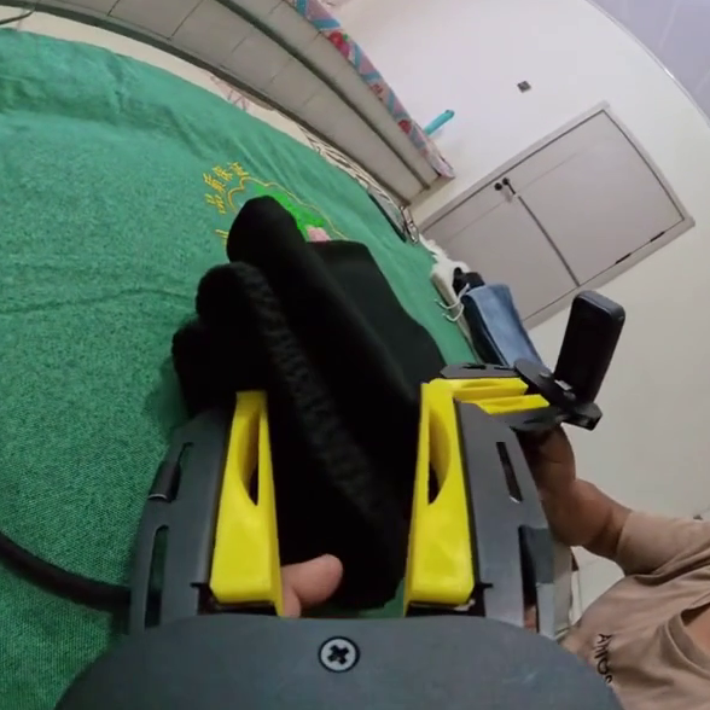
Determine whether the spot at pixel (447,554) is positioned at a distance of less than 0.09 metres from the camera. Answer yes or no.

yes

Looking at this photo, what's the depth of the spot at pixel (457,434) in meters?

0.095 metres

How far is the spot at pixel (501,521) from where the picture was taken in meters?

0.070 metres

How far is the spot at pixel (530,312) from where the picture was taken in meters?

2.354 metres

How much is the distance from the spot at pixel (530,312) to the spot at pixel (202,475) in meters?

2.671 metres

